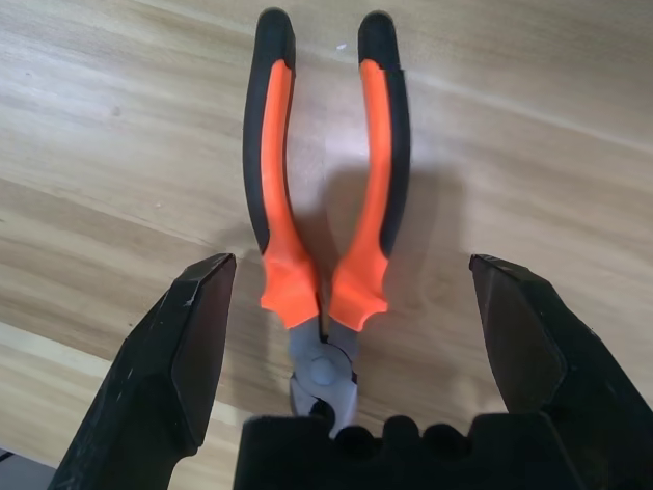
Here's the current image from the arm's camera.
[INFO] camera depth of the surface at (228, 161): 15.0 cm
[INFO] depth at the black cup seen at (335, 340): Not in the image
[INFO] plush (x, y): Not found
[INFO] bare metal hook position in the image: Not in the image
